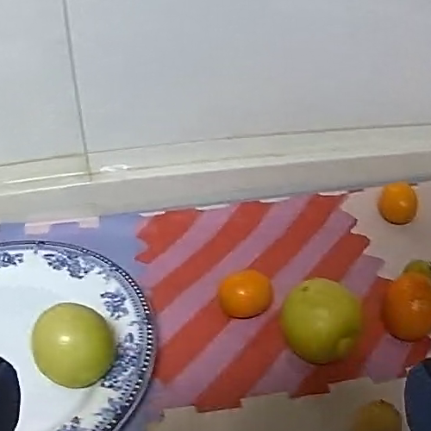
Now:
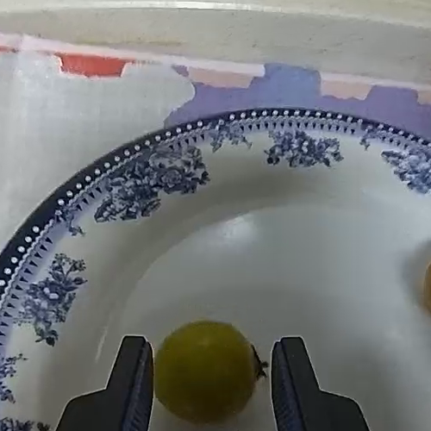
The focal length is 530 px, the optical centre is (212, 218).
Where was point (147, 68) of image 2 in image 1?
out of view
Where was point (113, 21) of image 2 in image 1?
out of view
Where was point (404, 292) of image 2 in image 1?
[37, 314]
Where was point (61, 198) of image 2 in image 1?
out of view
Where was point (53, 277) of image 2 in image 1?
out of view
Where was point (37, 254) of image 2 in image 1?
out of view
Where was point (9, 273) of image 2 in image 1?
out of view
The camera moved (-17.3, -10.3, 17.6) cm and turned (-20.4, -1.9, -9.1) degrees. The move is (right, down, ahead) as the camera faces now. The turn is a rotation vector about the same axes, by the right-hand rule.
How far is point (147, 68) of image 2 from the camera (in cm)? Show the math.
In image 1: out of view, so can't triangulate
Depth ≈ 20.1 cm
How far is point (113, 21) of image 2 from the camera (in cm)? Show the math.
In image 1: out of view, so can't triangulate
Depth ≈ 20.0 cm
